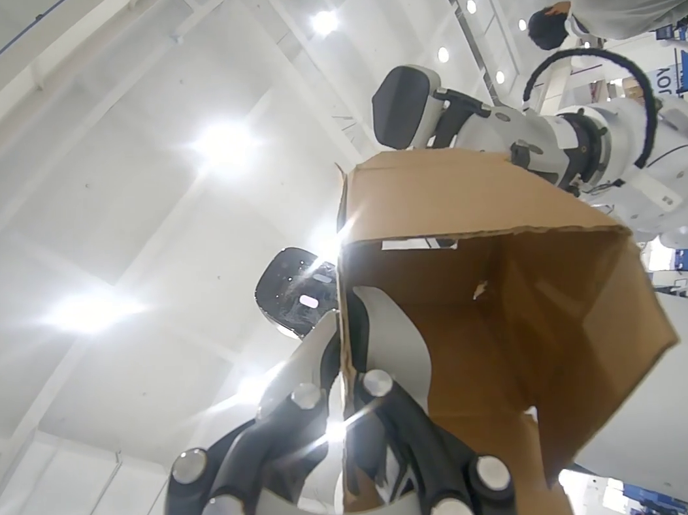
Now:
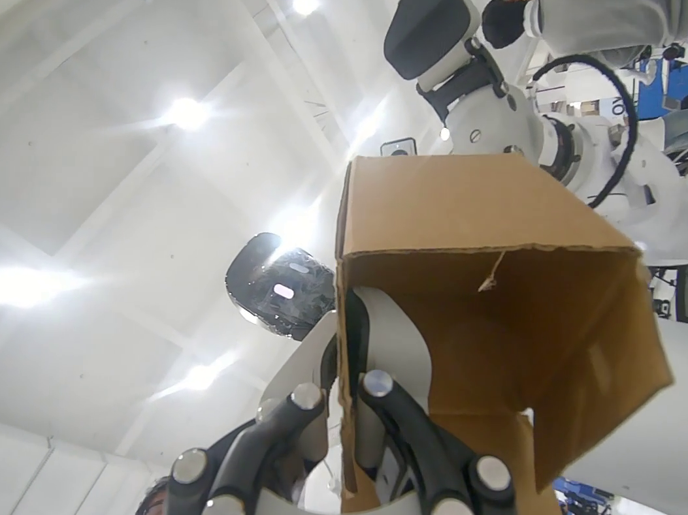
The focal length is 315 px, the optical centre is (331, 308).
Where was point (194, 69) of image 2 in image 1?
[226, 101]
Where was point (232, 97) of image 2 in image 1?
[265, 121]
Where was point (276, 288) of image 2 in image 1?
[302, 298]
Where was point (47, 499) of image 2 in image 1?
[116, 509]
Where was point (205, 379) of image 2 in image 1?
[255, 392]
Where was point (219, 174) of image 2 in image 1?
[256, 196]
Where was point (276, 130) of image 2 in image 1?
[307, 147]
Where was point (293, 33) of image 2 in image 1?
[316, 53]
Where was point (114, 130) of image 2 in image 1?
[160, 166]
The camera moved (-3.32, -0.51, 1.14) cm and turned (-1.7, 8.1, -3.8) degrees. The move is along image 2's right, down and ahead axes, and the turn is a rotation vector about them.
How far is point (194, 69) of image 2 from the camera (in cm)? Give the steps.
In image 1: (226, 101)
Lens distortion: too large to triangulate
Depth ~ 334.2 cm
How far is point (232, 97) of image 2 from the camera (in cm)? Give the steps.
In image 1: (265, 121)
Lens distortion: too large to triangulate
Depth ~ 357.2 cm
